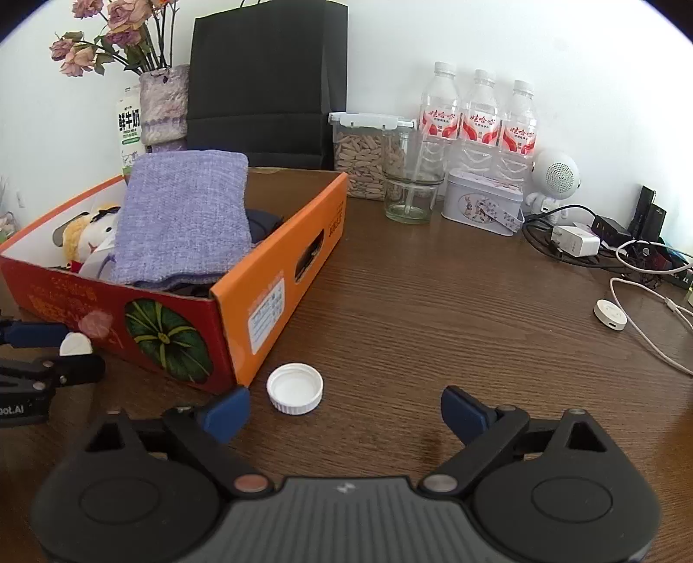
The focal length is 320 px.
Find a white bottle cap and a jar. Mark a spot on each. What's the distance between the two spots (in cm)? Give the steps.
White bottle cap: at (296, 388), depth ≈ 17.0 cm
Jar: at (368, 156), depth ≈ 41.3 cm
Difference in the image plane ≈ 26.6 cm
Depth difference = 41.3 − 17.0 = 24.3 cm
Straight-line distance = √(difference in the image plane² + depth difference²) = √(26.6² + 24.3²) = 36.0 cm
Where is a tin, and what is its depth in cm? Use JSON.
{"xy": [483, 202], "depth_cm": 37.9}
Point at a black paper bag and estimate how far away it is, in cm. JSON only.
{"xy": [267, 82], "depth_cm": 37.4}
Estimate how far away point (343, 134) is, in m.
0.402
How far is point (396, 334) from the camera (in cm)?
22.3
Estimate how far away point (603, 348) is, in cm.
21.6
